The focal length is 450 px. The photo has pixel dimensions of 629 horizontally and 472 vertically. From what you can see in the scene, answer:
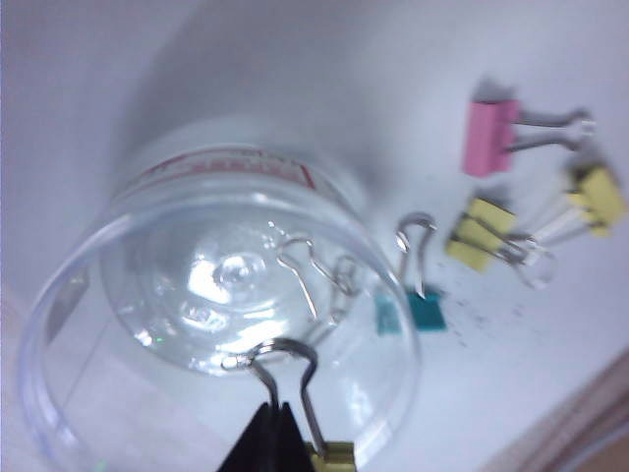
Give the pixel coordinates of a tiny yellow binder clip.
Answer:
[330, 457]

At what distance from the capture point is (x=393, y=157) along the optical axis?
0.165 meters

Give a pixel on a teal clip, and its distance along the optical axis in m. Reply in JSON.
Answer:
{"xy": [426, 312], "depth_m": 0.187}

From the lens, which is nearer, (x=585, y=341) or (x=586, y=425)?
(x=585, y=341)

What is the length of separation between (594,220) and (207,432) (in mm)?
189

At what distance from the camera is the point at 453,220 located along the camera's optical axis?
18.0cm

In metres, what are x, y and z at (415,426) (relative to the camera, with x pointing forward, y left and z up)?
(0.223, -0.047, -0.095)

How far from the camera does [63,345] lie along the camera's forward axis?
172 mm

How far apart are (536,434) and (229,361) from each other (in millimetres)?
171

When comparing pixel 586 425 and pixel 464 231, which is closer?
pixel 464 231

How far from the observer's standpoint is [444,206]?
177 mm

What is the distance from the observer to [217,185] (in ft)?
0.485

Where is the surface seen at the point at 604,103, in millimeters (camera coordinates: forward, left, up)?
(170, -108, 50)

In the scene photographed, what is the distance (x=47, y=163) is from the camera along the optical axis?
0.482ft

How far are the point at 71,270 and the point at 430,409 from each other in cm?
17.1

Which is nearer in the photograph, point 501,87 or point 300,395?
point 501,87

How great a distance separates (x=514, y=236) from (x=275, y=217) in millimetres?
101

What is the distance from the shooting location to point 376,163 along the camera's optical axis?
0.165 metres

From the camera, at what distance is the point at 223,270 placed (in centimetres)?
16.7

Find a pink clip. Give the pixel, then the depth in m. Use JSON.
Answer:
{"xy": [491, 137], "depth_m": 0.164}
